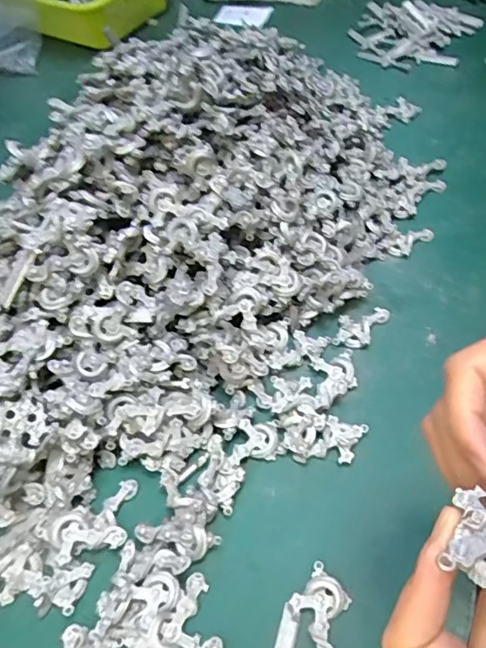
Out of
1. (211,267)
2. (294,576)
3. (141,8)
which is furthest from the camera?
(141,8)

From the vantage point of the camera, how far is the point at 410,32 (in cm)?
65.9

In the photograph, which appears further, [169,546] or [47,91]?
[47,91]

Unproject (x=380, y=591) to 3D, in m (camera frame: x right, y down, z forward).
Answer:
(0.081, 0.154, 0.311)

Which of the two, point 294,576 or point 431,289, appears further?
point 431,289

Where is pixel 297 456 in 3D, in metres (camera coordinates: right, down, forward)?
(0.039, 0.088, 0.365)

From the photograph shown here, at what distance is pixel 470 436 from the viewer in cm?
17.3

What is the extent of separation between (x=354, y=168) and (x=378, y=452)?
0.279 metres

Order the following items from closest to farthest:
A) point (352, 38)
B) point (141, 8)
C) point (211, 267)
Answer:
point (211, 267)
point (352, 38)
point (141, 8)

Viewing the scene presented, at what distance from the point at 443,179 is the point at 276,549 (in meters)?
0.363

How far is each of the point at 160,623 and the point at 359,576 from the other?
115 millimetres

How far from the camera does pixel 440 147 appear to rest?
1.724 feet

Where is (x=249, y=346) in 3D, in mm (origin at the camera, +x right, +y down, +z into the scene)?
(7, 15, 397)

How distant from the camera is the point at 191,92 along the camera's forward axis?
0.404m

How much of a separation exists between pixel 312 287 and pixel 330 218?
0.068 metres

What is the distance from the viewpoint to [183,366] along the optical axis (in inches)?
15.41

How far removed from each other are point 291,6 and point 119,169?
0.574m

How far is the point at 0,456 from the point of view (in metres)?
0.348

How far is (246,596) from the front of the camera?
0.330 metres

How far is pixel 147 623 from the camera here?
0.322 m

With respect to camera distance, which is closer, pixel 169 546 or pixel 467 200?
pixel 169 546

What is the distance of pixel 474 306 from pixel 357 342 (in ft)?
0.343

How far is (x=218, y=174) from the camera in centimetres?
40.0
